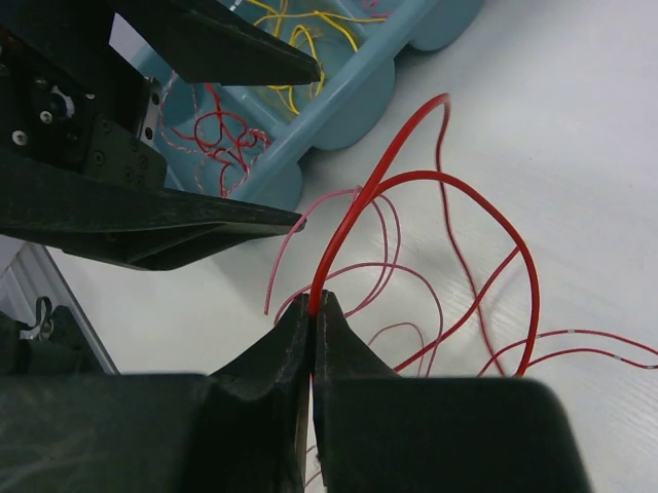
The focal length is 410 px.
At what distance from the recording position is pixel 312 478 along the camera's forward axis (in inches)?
2.83

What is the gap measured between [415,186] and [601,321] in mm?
165

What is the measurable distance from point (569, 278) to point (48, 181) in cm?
28.3

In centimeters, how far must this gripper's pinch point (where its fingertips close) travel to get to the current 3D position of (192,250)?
7.3

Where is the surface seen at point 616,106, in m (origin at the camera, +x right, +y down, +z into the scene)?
(0.201, -0.101, 0.283)

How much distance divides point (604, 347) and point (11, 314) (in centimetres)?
71.0

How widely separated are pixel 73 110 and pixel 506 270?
26.6cm

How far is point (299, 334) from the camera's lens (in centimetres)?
10.1

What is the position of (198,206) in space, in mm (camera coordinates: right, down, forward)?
(-51, -16, 156)

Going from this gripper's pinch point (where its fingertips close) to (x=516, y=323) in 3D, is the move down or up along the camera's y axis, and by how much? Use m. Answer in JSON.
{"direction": "down", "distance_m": 0.030}

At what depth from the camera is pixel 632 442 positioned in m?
0.223

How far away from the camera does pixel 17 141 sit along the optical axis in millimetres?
144

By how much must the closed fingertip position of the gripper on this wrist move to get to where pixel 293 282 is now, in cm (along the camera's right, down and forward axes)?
(-2.9, 1.1, 21.7)

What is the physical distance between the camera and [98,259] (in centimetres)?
16.9

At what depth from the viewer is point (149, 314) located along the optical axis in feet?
1.454

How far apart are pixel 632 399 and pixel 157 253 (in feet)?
0.881

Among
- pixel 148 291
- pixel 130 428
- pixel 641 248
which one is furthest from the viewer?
pixel 148 291

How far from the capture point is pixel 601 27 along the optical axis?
306 millimetres

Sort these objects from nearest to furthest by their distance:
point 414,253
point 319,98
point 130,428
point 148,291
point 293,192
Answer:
point 130,428 < point 319,98 < point 414,253 < point 293,192 < point 148,291

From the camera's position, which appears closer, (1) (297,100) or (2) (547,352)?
(2) (547,352)

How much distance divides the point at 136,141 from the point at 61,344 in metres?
0.405

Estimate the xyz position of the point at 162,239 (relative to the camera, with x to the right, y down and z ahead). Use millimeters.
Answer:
(-71, -4, 170)

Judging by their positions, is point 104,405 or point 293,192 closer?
point 104,405

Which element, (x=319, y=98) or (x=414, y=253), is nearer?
(x=319, y=98)

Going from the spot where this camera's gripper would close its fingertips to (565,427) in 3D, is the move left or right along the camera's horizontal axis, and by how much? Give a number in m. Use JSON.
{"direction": "right", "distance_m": 0.024}

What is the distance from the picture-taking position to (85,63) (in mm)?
158

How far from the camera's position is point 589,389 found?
0.239 meters
